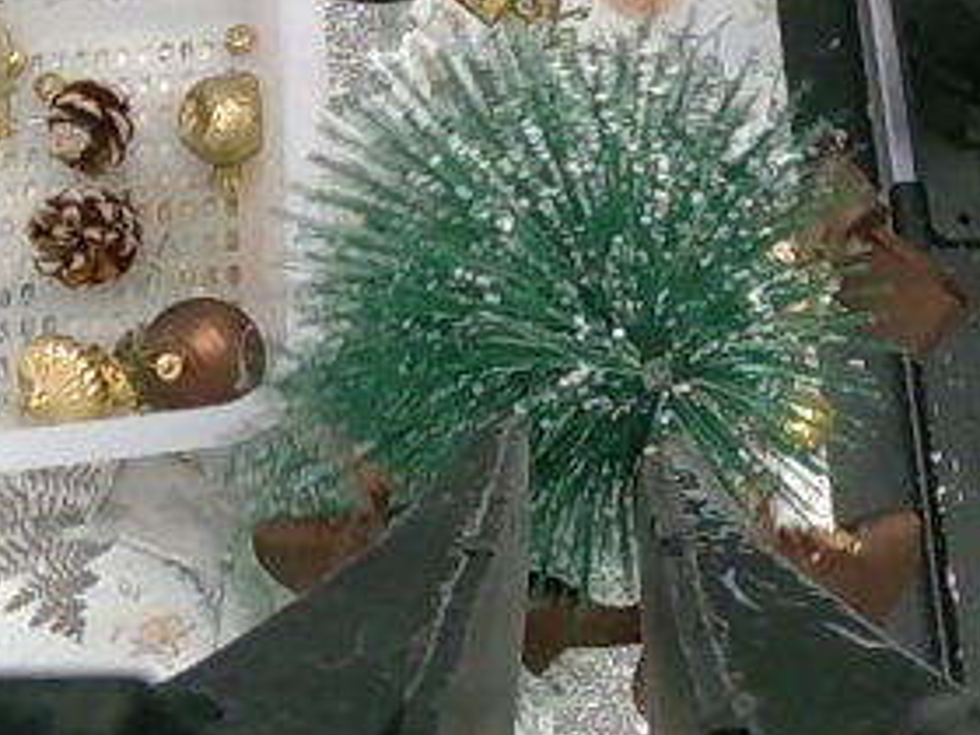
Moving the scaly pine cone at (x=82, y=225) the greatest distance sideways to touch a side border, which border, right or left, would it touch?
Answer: Right.
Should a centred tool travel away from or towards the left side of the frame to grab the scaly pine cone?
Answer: Towards.
